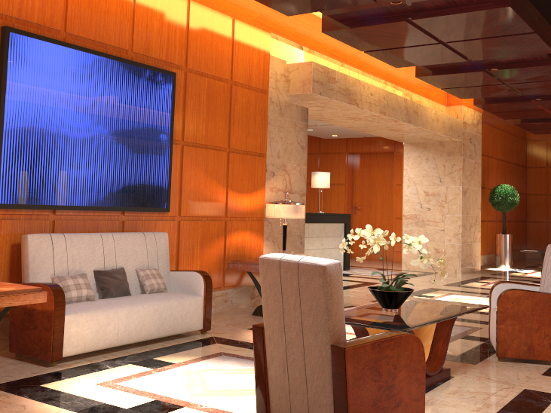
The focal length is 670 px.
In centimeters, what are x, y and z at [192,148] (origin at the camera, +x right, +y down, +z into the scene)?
(-90, -63, 724)

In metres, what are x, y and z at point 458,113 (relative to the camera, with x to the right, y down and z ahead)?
(3.84, -1.95, 13.86)

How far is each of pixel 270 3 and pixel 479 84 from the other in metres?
5.03

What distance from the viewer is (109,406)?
13.3 ft

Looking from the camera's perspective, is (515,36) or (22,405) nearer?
(22,405)

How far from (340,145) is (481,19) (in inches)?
391

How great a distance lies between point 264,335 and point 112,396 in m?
1.27

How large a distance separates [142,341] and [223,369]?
1210mm

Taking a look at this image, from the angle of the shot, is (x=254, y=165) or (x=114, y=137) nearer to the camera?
(x=114, y=137)

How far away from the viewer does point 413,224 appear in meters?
14.4

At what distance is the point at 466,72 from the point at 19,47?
6535 millimetres

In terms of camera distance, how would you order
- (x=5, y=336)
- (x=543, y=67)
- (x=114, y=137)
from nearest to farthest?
(x=5, y=336)
(x=114, y=137)
(x=543, y=67)

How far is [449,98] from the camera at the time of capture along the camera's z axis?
13951mm

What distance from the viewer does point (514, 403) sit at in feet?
14.4

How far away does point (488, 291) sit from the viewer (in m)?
10.8

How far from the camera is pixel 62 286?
17.6 feet

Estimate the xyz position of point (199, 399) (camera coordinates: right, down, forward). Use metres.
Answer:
(-0.47, 1.20, 4.28)

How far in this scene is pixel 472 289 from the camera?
10897 millimetres

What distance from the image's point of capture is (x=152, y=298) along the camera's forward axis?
5.89 metres

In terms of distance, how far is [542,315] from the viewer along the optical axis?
551 cm

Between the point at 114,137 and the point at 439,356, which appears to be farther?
the point at 114,137

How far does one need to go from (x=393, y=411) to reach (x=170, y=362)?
238 centimetres

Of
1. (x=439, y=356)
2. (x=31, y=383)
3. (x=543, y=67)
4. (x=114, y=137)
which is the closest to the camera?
(x=31, y=383)
